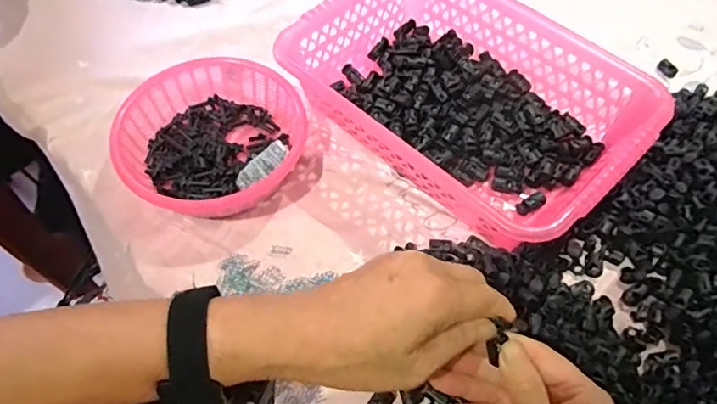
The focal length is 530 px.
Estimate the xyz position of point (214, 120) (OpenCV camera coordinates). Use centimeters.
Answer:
(-14.5, -8.0, 53.3)

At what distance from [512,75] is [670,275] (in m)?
0.239

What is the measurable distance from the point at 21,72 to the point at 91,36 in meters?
0.083

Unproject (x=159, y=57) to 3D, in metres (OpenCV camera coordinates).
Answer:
(-0.218, -0.157, 0.584)

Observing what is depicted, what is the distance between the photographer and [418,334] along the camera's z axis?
0.277 m

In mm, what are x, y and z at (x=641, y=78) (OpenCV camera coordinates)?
(243, -106, 474)

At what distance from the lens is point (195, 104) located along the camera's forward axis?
0.541 meters

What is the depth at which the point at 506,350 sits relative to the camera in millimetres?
319

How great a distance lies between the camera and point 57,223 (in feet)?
2.886

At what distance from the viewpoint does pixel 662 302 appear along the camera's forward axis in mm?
433

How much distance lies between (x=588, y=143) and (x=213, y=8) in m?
0.440

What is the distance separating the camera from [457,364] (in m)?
0.339

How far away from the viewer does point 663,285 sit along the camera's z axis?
438mm

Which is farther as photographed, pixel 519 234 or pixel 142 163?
pixel 142 163

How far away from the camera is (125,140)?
18.92 inches

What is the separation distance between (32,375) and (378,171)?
325 millimetres

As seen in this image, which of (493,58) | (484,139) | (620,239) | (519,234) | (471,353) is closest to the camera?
(471,353)

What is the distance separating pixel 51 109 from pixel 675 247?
60.9 centimetres

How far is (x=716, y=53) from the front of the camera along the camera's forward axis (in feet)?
1.964

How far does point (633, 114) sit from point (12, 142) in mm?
744

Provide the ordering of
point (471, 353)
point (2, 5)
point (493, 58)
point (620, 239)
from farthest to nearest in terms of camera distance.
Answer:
1. point (2, 5)
2. point (493, 58)
3. point (620, 239)
4. point (471, 353)

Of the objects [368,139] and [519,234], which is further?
[368,139]
